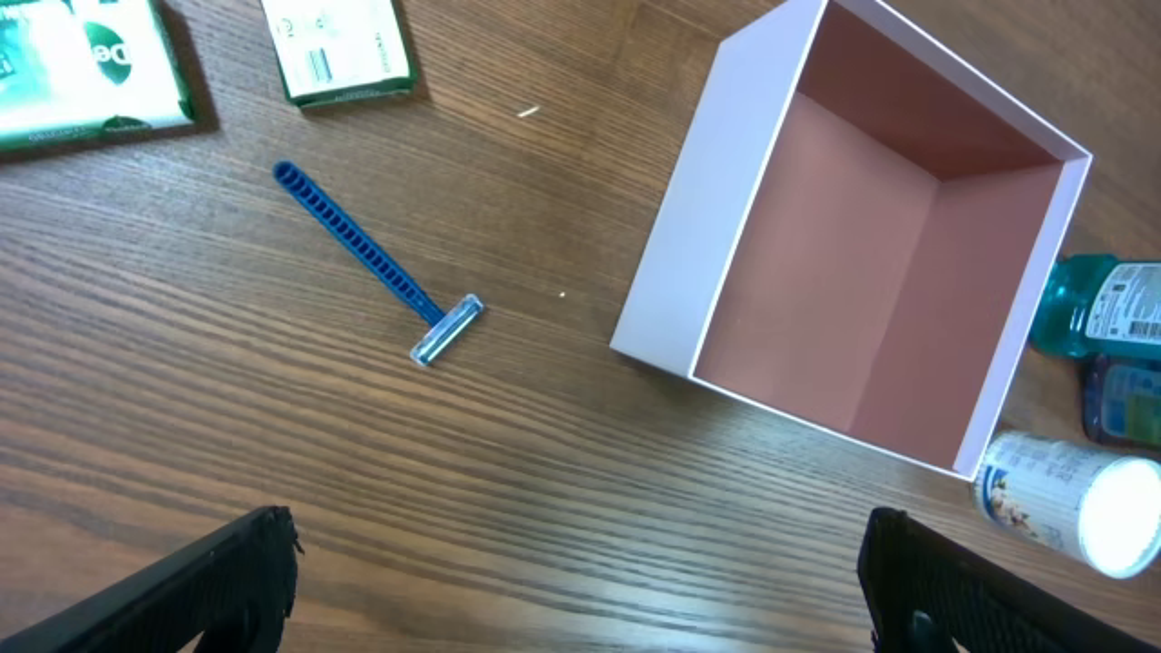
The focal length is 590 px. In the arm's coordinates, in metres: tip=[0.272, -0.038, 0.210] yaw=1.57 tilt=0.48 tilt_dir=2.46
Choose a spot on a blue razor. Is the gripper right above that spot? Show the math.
Blue razor: at (448, 323)
Where the gripper would land: (446, 354)
Error right in the image ≈ 0.001 m
Error up in the image ≈ 0.017 m
Image right, in the arm's axes = (cos(yaw), sin(yaw)) = (cos(1.57), sin(1.57)) = (0.001, 1.000)
Image up, in the arm's axes = (-sin(yaw), cos(yaw)) = (-1.000, 0.001)
Move = error right × image right + error up × image up = 0.001 × (0.001, 1.000) + 0.017 × (-1.000, 0.001) = (-0.017, 0.001) m
New position = tip + move = (0.272, -0.038) + (-0.017, 0.001) = (0.255, -0.037) m
Distance to move = √((-0.017)² + 0.001²) = 0.017 m
Lined up (within 0.02 m)? 0.017 < 0.02, so yes
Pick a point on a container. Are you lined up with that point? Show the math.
Container: at (1071, 496)
Where the gripper would land: (446, 354)
Error right in the image ≈ 0.389 m
Error up in the image ≈ -0.100 m
Image right, in the arm's axes = (cos(yaw), sin(yaw)) = (cos(1.57), sin(1.57)) = (0.001, 1.000)
Image up, in the arm's axes = (-sin(yaw), cos(yaw)) = (-1.000, 0.001)
Move = error right × image right + error up × image up = 0.389 × (0.001, 1.000) + (-0.100) × (-1.000, 0.001) = (0.100, 0.389) m
New position = tip + move = (0.272, -0.038) + (0.100, 0.389) = (0.372, 0.351) m
Distance to move = √(0.100² + 0.389²) = 0.402 m
Lined up (within 0.02 m)? 0.402 ≥ 0.02, so no
